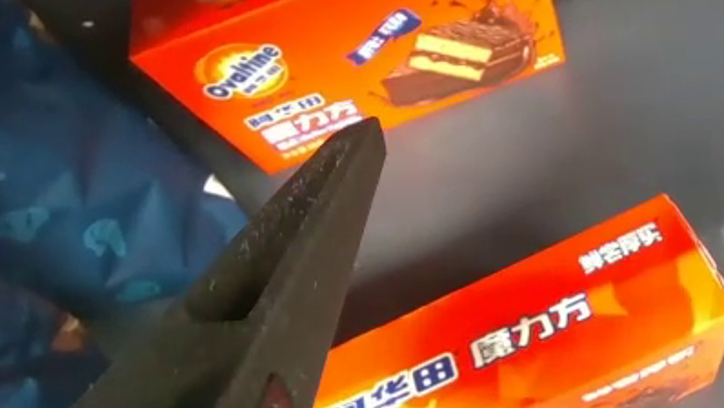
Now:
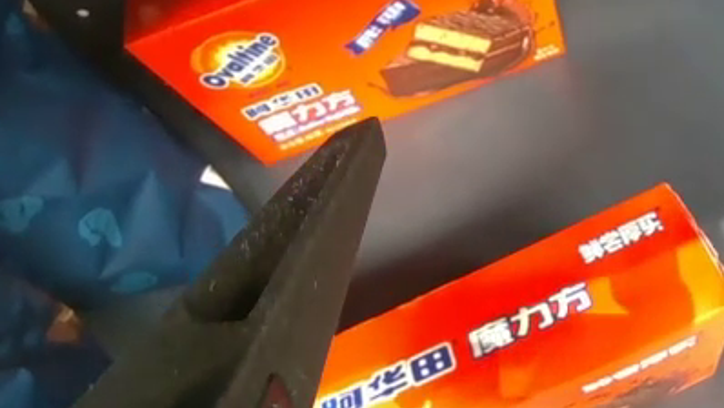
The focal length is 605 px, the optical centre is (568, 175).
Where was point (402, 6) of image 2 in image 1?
[404, 17]
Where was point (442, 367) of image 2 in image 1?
[444, 377]
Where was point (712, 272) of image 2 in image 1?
[710, 282]
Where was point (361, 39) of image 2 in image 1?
[362, 49]
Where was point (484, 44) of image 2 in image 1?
[485, 54]
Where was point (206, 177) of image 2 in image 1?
[209, 187]
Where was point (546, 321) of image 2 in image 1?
[546, 331]
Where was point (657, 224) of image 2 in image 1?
[656, 235]
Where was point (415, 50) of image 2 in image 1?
[416, 59]
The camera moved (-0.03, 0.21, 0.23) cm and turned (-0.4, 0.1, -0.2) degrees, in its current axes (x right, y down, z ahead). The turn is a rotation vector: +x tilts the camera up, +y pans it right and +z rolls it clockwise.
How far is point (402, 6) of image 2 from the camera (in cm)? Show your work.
Same point in image 1: (404, 17)
Lens distortion: small
Corrected for the turn = (404, 17) rotated by (0.4, -0.1, 0.2) degrees = (403, 12)
Parallax in y = 12 - 6 = 6 px, too small to triangulate
Depth: about 26.2 cm
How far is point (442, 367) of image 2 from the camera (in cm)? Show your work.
Same point in image 1: (444, 377)
Lens distortion: small
Corrected for the turn = (444, 377) rotated by (0.4, -0.1, 0.2) degrees = (442, 372)
Parallax in y = 372 - 367 = 5 px, too small to triangulate
Depth: about 15.0 cm
